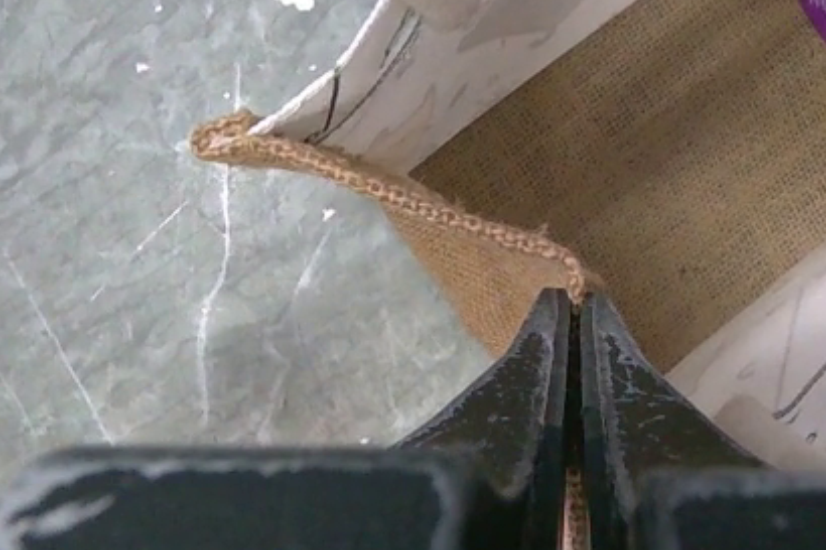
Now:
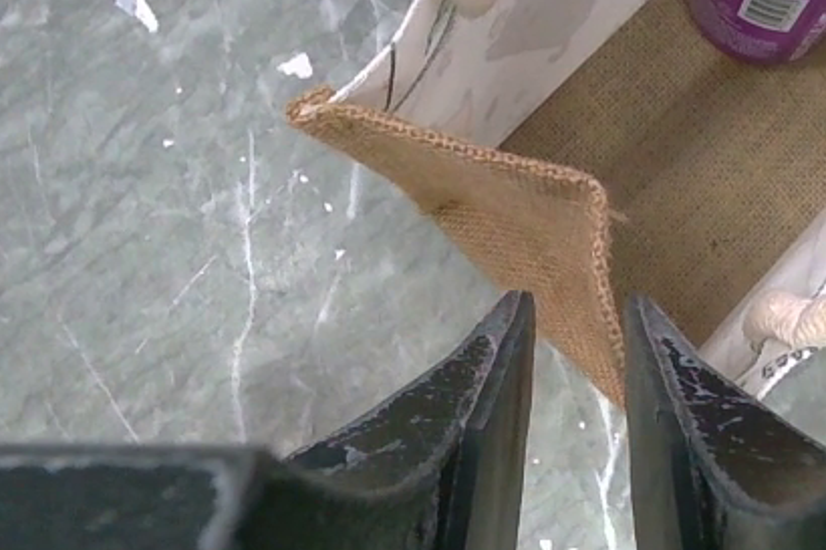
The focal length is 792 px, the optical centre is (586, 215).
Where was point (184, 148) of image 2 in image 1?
[160, 75]
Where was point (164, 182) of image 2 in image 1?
[134, 112]
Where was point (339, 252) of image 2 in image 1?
[328, 212]
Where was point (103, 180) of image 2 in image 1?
[64, 101]
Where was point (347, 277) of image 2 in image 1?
[334, 240]
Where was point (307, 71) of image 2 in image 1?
[307, 3]
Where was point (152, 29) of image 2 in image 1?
out of view
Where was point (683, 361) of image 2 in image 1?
on the gripper
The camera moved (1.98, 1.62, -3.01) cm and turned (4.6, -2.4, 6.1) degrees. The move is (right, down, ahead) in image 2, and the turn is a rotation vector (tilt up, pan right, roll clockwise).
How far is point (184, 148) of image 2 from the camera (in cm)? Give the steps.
Match in image 1: (160, 75)
Lens distortion: small
Corrected for the turn = (160, 75) rotated by (-4.6, 2.4, -6.1) degrees = (197, 185)
Parallax in y = 185 − 148 = 37 px
Pixels from centre = 185 − 215 = -30 px
Depth = (focal length × move down − pixels from centre × move ahead) ÷ parallax = (792 × 1.62 − (-30) × (-3.01)) ÷ 37 = (1283.04 − 90.3) ÷ 37 = 1192.74 ÷ 37 = 32.2 cm
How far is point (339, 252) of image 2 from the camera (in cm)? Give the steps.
Match in image 1: (328, 212)
Lens distortion: small
Corrected for the turn = (328, 212) rotated by (-4.6, 2.4, -6.1) degrees = (368, 301)
Parallax in y = 301 − 252 = 49 px
Pixels from centre = 301 − 215 = 86 px
Depth = (focal length × move down − pixels from centre × move ahead) ÷ parallax = (792 × 1.62 − 86 × (-3.01)) ÷ 49 = (1283.04 − (-258.86)) ÷ 49 = 1541.9 ÷ 49 = 31.5 cm
